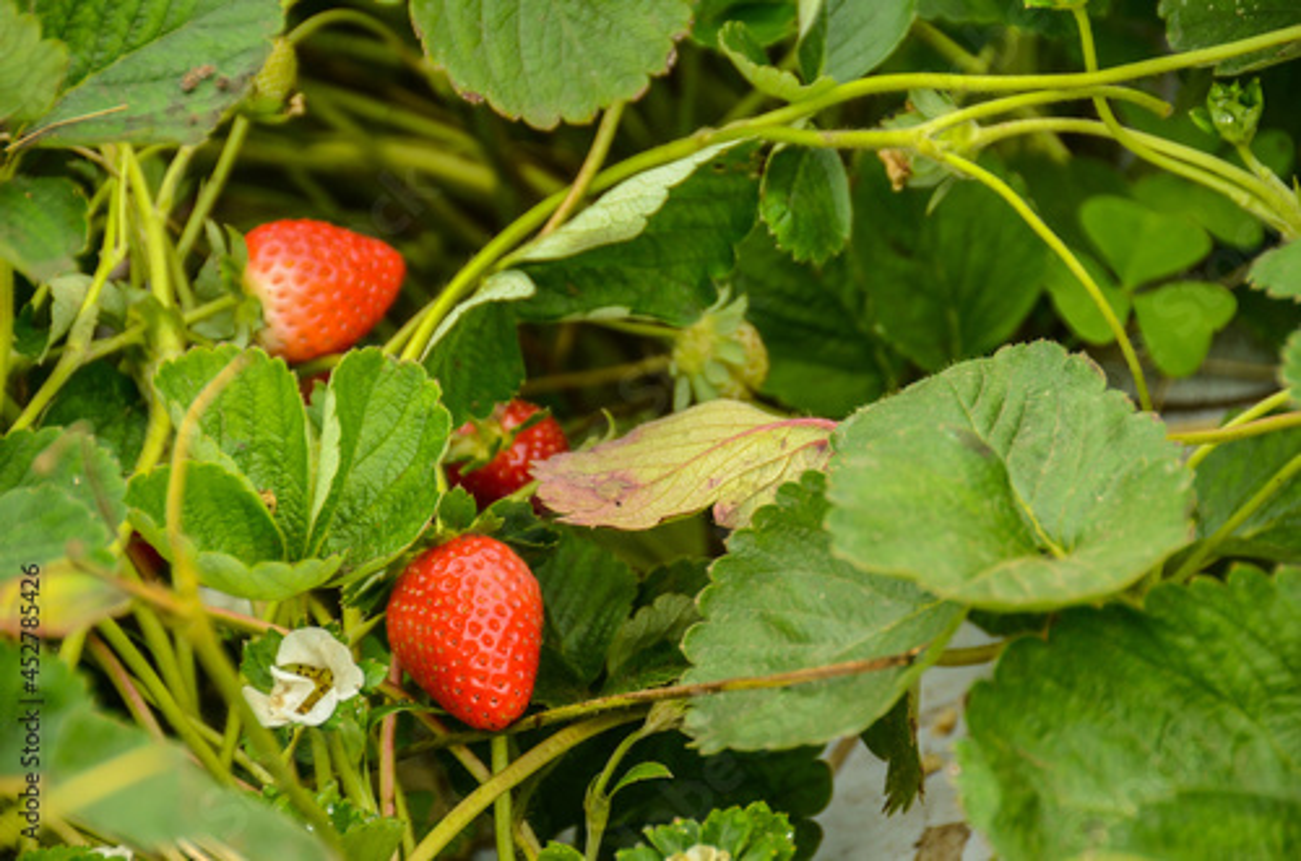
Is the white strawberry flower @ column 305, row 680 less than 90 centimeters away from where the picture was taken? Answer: Yes.
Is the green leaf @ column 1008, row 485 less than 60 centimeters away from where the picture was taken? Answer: Yes.
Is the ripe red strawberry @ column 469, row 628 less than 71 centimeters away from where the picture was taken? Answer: Yes.
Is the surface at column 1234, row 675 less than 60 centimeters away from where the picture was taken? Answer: Yes.
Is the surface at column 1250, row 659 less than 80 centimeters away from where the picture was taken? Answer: Yes.
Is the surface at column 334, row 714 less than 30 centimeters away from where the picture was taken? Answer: No.
